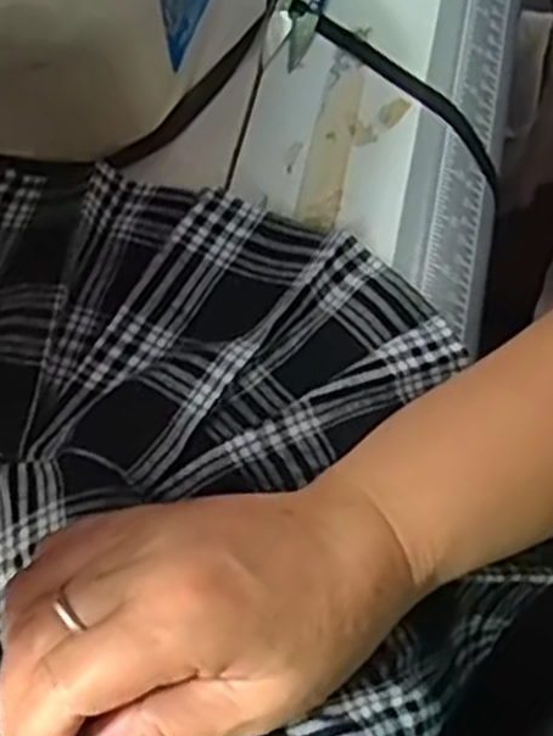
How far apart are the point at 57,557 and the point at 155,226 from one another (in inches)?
6.53

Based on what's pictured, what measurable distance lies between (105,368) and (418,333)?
0.412 feet

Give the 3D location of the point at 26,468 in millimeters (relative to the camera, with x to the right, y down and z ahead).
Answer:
(-92, 37, 345)

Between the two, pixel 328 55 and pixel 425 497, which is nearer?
pixel 425 497

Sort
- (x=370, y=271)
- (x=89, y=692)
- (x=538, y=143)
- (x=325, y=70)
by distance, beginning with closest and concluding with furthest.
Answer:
(x=89, y=692) < (x=370, y=271) < (x=325, y=70) < (x=538, y=143)

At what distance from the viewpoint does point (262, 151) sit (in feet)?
1.37

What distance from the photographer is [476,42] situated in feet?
1.46

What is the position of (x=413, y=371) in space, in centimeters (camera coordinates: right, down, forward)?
(5.3, 0.1, 35.9)

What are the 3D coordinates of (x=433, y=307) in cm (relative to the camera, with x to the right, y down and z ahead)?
(6.4, -2.5, 37.9)

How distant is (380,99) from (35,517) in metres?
0.24

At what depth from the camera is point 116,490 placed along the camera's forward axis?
0.34 meters

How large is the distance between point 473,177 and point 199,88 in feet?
0.45

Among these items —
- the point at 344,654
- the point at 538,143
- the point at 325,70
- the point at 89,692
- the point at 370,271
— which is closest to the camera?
the point at 89,692

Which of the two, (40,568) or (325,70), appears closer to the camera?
(40,568)

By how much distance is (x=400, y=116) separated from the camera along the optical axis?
0.42m

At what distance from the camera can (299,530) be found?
28.6 centimetres

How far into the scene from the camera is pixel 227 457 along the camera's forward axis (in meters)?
0.34

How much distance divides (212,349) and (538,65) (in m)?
0.49

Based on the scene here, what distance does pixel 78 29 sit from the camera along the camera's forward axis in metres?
0.32

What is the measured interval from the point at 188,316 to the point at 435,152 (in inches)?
5.32

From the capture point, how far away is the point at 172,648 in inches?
9.81

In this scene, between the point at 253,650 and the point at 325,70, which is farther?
the point at 325,70

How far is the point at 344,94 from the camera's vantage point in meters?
0.43
